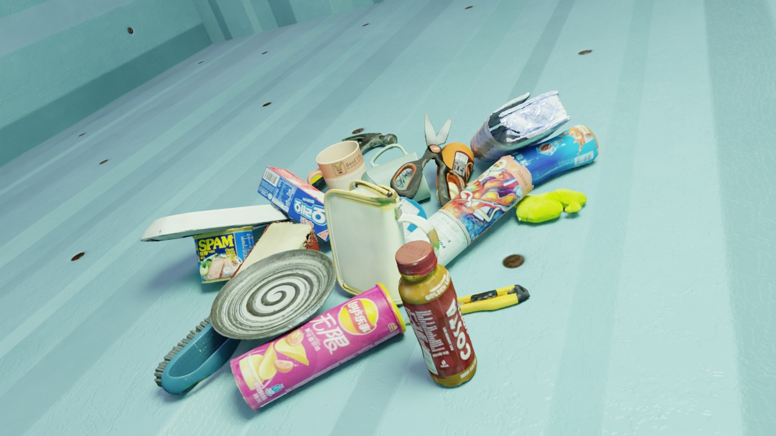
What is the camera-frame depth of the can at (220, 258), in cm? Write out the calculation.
Opposite edges: (196, 253), (254, 242)
True size parallel to the image plane ≈ 10.1 cm
Size in the image = sqrt((254 - 196)^2 + (253 - 242)^2) = 59 px
Focal length ≈ 560 px
Distance = focal length * true size / size in the image = 560 * 10.1 / 59 = 95.9 cm
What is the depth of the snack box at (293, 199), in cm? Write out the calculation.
Opposite edges: (258, 186), (328, 231)
True size parallel to the image plane ≈ 14.6 cm
Size in the image = sqrt((328 - 258)^2 + (231 - 186)^2) = 83 px
Distance = focal length * true size / size in the image = 560 * 14.6 / 83 = 98.5 cm
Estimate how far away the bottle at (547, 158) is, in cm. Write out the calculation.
Opposite edges: (520, 164), (594, 133)
True size parallel to the image plane ≈ 13.1 cm
Size in the image = sqrt((594 - 520)^2 + (164 - 133)^2) = 80 px
Distance = focal length * true size / size in the image = 560 * 13.1 / 80 = 91.7 cm
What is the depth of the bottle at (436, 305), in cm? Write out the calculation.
Opposite edges: (410, 241), (458, 385)
True size parallel to the image plane ≈ 16.4 cm
Size in the image = sqrt((458 - 410)^2 + (385 - 241)^2) = 152 px
Distance = focal length * true size / size in the image = 560 * 16.4 / 152 = 60.4 cm
